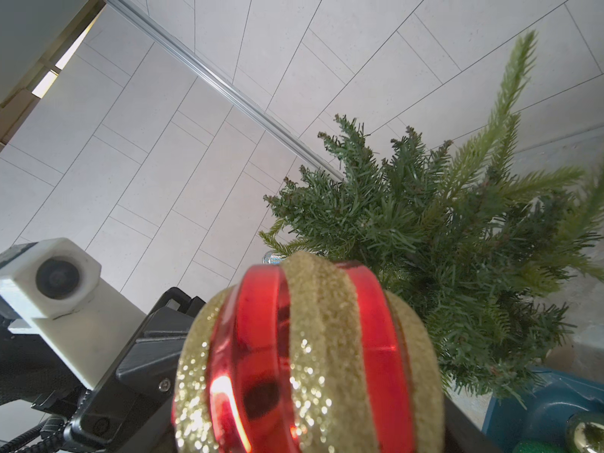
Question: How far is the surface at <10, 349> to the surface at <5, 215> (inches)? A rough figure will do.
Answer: 28in

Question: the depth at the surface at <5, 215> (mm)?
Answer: 637mm

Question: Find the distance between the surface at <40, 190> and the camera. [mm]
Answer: 663mm

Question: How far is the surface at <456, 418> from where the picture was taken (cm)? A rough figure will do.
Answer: 7cm

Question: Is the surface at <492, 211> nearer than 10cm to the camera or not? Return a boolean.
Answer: false

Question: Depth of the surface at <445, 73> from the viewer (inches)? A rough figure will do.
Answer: 18in

